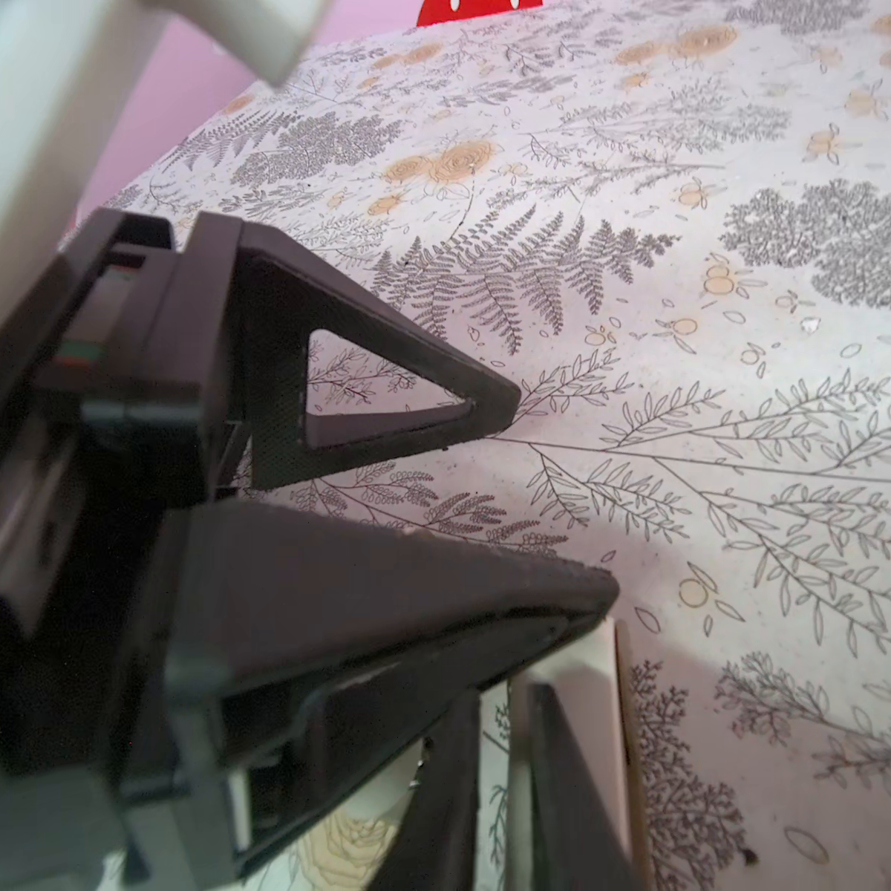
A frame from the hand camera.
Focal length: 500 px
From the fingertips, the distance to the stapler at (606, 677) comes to 2.5 cm.
